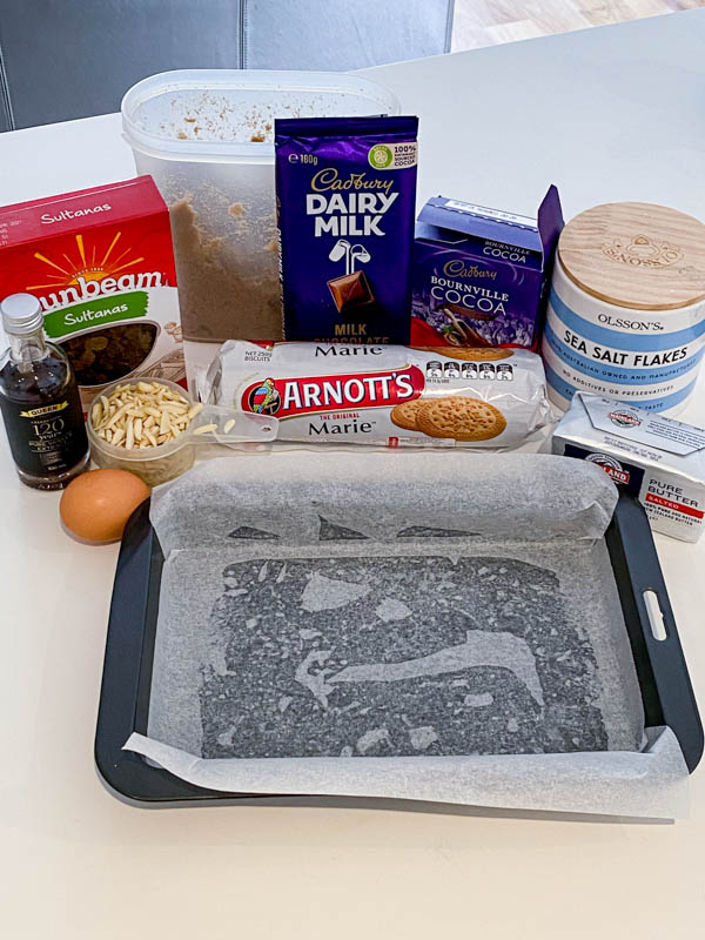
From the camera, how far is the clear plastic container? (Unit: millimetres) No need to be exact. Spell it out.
nine hundred ninety-nine millimetres
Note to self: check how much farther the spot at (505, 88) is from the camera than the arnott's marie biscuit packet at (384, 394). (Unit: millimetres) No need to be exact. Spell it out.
three hundred eight millimetres
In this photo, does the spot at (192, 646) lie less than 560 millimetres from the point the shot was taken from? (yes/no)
no
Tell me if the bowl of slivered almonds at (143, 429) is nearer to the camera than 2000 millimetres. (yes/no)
yes
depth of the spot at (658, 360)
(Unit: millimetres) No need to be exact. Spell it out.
one thousand five millimetres
